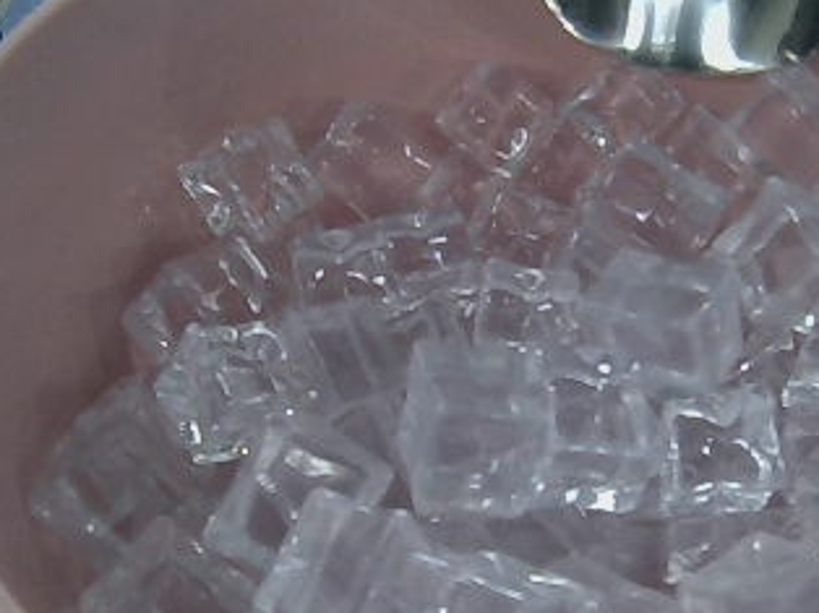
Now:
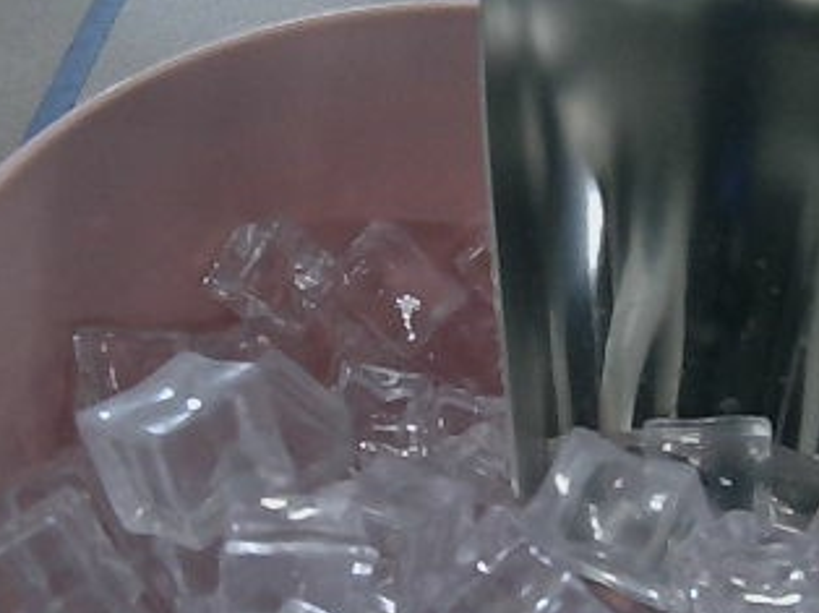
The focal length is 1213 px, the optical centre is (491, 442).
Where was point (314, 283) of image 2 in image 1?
moved
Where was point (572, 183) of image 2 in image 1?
moved
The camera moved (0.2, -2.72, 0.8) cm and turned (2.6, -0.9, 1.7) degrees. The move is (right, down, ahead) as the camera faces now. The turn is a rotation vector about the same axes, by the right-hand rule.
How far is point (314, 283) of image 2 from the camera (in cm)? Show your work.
Match in image 1: it moved, so can't triangulate
Depth ≈ 26.3 cm
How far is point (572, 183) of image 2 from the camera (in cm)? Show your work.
Match in image 1: it moved, so can't triangulate
Depth ≈ 21.5 cm
